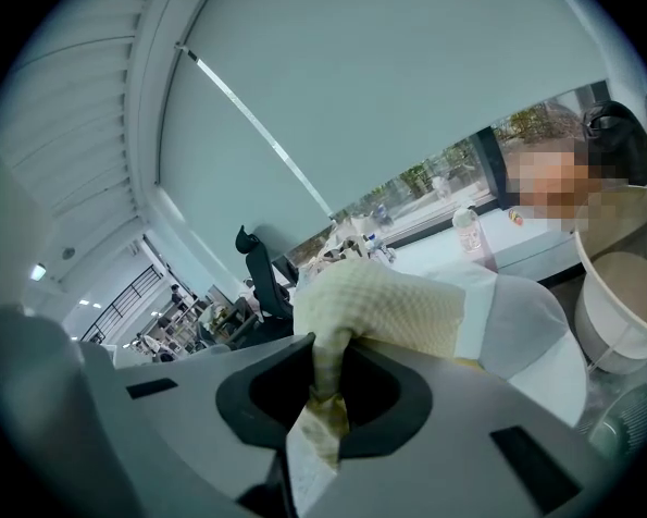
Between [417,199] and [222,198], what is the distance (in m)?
1.526

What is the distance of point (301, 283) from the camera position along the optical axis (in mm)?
1088

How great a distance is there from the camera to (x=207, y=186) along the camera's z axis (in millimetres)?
1190

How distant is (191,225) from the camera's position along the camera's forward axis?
1731 mm

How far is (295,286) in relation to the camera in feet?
5.418

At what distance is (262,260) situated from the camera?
108.7 cm

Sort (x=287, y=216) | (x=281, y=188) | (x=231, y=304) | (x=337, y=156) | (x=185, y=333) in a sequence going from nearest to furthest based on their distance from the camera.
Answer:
(x=337, y=156), (x=281, y=188), (x=287, y=216), (x=231, y=304), (x=185, y=333)

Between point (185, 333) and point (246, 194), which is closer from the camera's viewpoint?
point (246, 194)

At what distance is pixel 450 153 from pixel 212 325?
2737 millimetres

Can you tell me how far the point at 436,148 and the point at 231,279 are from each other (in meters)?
2.386

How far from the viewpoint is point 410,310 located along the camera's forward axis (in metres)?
0.099

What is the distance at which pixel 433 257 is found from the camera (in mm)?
701

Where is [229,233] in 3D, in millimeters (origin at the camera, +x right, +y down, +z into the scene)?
(-905, -244, 1452)

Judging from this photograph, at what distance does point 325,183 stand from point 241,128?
633mm

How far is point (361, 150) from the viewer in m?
0.640

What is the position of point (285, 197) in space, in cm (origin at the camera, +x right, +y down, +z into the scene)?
(-23.6, -38.0, 96.2)

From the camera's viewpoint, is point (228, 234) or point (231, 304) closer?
point (228, 234)

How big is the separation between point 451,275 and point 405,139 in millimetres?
569

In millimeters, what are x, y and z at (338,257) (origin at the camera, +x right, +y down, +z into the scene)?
(88, -9, 937)

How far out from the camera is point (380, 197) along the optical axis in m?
1.125

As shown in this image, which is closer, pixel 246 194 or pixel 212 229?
pixel 246 194

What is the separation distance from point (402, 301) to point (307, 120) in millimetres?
879

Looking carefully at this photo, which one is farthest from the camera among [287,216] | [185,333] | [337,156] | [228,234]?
[185,333]
